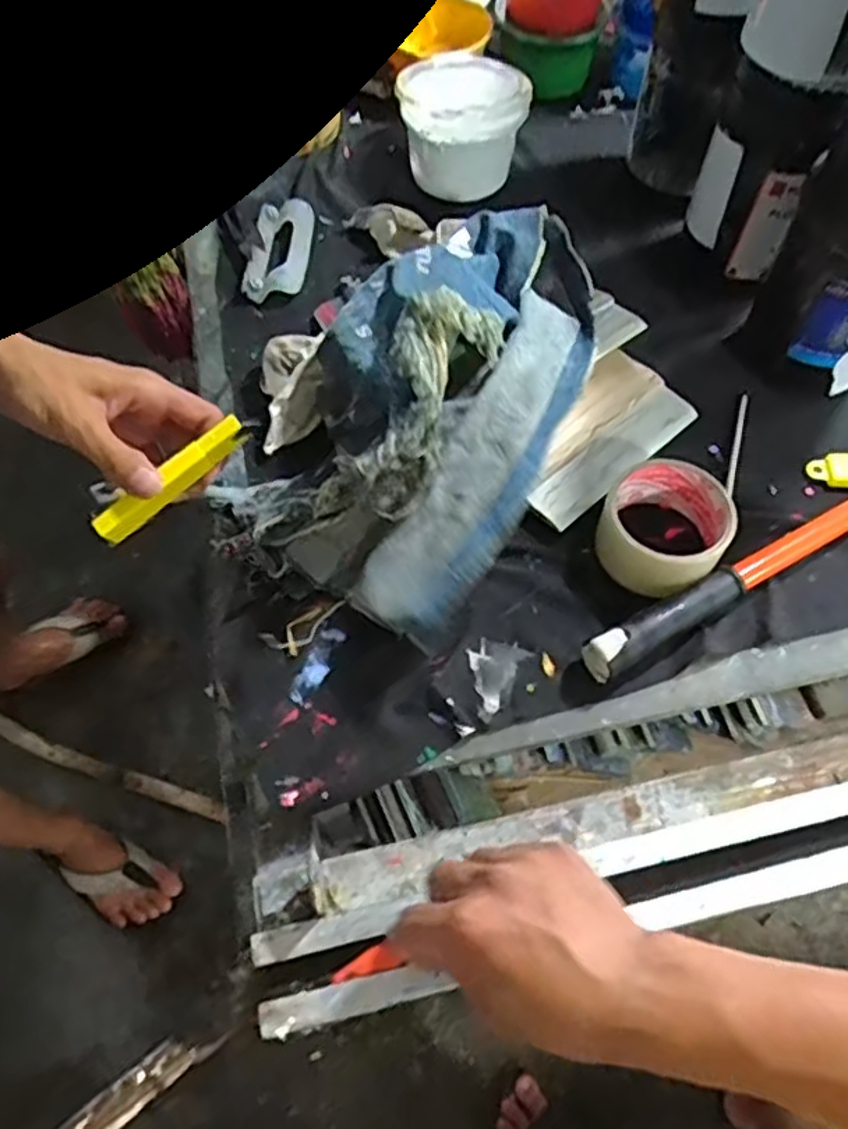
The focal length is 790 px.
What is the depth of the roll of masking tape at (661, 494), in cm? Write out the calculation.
Endpoints: (596, 528), (737, 528)
True span ~ 10.1 cm
Span in pixels = 737 - 596 = 141 px
Distance from the camera = focal length * true span / span in pixels = 790 * 10.1 / 141 = 56.6 cm
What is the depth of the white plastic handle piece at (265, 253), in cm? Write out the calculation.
Endpoints: (290, 199), (263, 303)
True span ~ 10.1 cm
Span in pixels = sqrt((290 - 263)**2 + (303 - 199)**2) = 107 px
Distance from the camera = focal length * true span / span in pixels = 790 * 10.1 / 107 = 74.6 cm
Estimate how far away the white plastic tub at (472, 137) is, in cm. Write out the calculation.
Endpoints: (463, 51), (463, 204)
True span ~ 15.1 cm
Span in pixels = 204 - 51 = 153 px
Distance from the camera = focal length * true span / span in pixels = 790 * 15.1 / 153 = 78.0 cm
